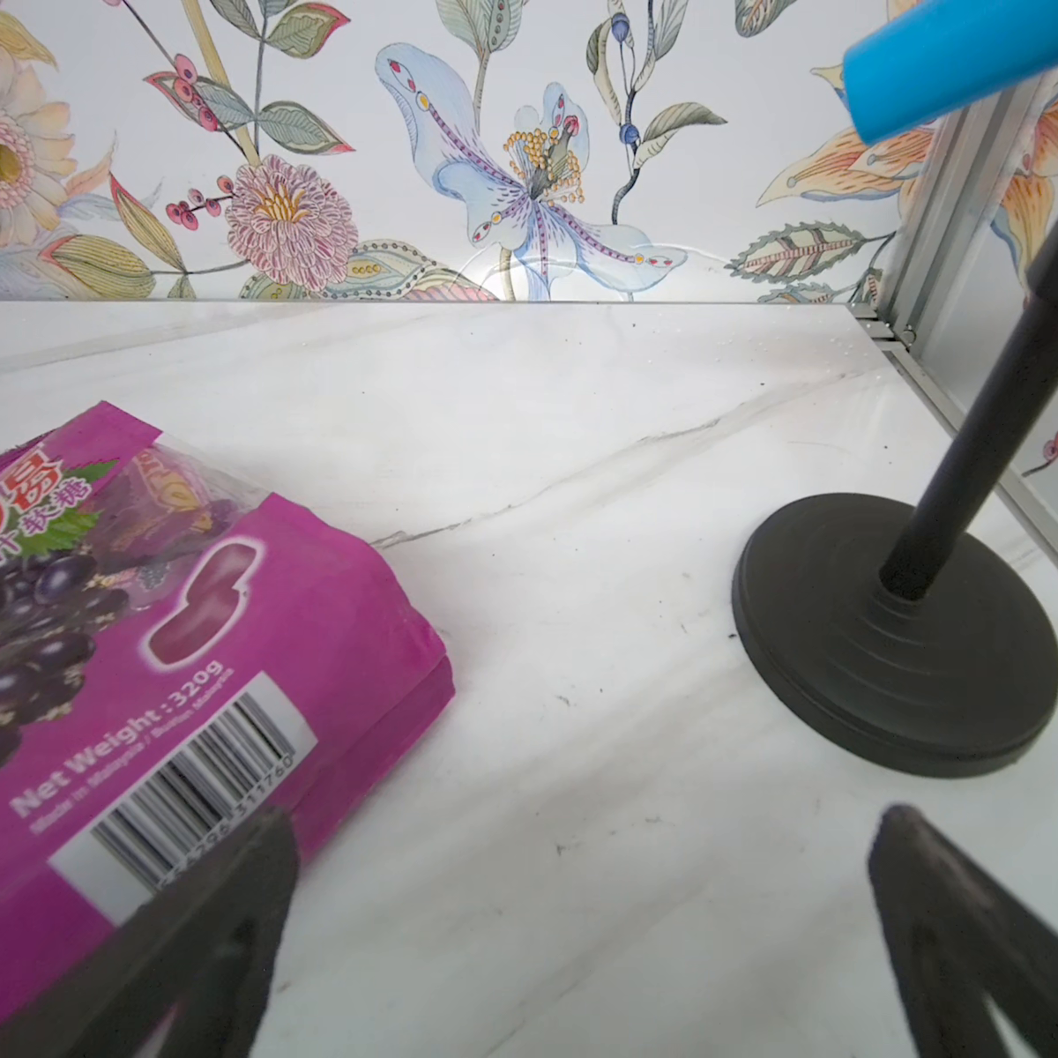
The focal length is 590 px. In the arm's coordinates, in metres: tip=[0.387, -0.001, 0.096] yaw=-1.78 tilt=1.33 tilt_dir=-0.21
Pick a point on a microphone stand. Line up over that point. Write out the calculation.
Microphone stand: at (899, 651)
Spot straight below the gripper: (572, 995)
Gap right in the picture ≈ 0.117 m
Gap up in the picture ≈ 0.094 m
Picture right, in the arm's axes = (cos(yaw), sin(yaw)) = (cos(-1.78), sin(-1.78)) = (-0.208, -0.978)
Picture up, in the arm's axes = (-sin(yaw), cos(yaw)) = (0.978, -0.208)
Move = gap right × picture right + gap up × picture up = 0.117 × (-0.208, -0.978) + 0.094 × (0.978, -0.208) = (0.068, -0.134) m
Goal = tip + move = (0.387, -0.001) + (0.068, -0.134) = (0.455, -0.135) m
Length of the move = √(0.068² + (-0.134)²) = 0.150 m
Lined up to begin with (within 0.02 m)? 0.150 ≥ 0.02, so no
